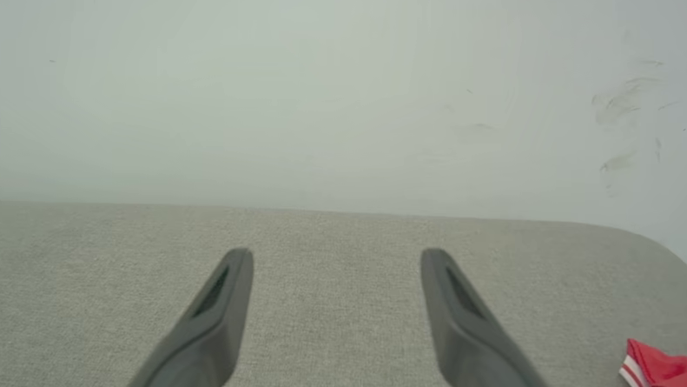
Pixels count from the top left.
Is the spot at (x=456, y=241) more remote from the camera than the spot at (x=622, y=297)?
Yep
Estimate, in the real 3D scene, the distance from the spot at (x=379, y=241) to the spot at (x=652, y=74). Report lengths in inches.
The distance from the spot at (x=379, y=241) to the spot at (x=652, y=74) is 17.6 inches.
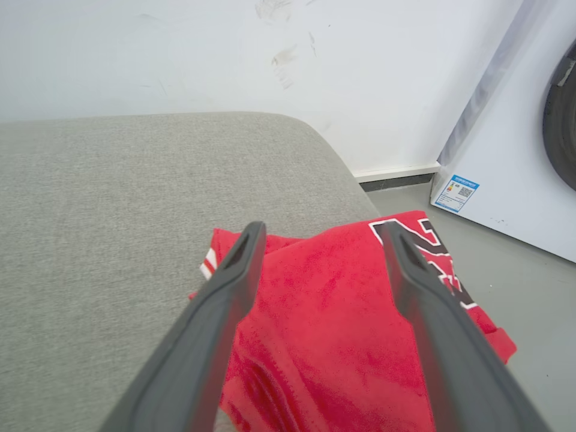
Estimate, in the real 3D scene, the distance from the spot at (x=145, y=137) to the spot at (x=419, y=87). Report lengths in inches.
The distance from the spot at (x=145, y=137) to the spot at (x=419, y=87) is 22.3 inches.
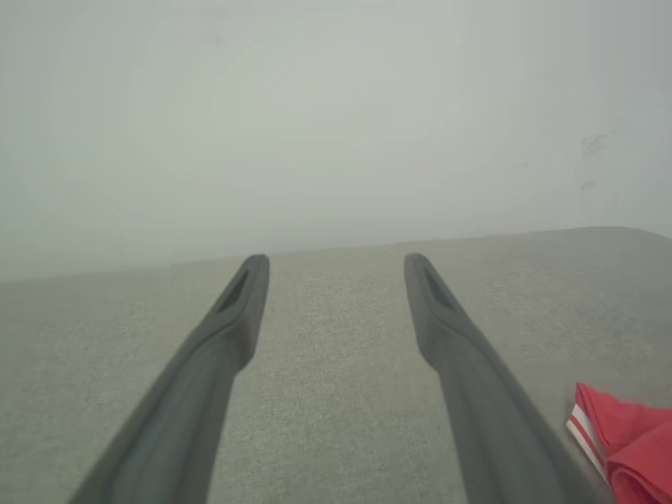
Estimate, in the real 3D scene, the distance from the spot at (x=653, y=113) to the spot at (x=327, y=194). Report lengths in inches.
The distance from the spot at (x=653, y=113) to the spot at (x=327, y=194) is 27.7 inches.
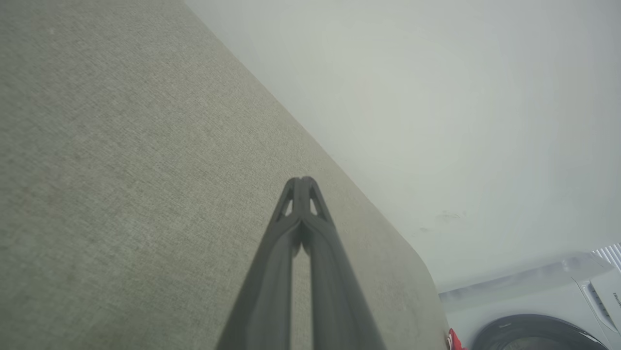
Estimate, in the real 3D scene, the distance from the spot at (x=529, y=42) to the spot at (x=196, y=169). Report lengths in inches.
The distance from the spot at (x=529, y=42) to the spot at (x=196, y=169) is 27.5 inches.
